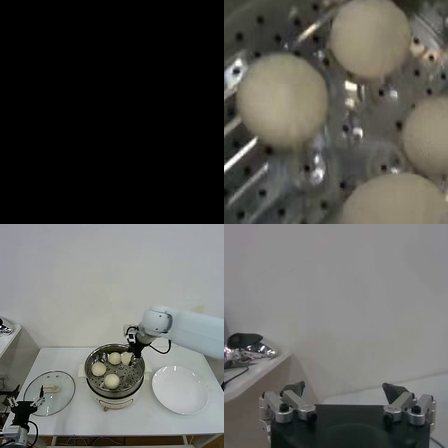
Give me the range from the camera to the spot at x=400, y=86.
Roughly 37.0 cm
Depth of the tray seen at x=232, y=171 from the viewer?
Roughly 32.3 cm
Quick check: how far is the spot at x=251, y=116 from the spot at x=400, y=86?
Roughly 14.8 cm
Measure how far the tray seen at x=232, y=171 and the spot at x=349, y=148 are from each other.
Roughly 10.4 cm
I'd like the distance from the camera to the spot at x=247, y=45.
Roughly 35.7 cm
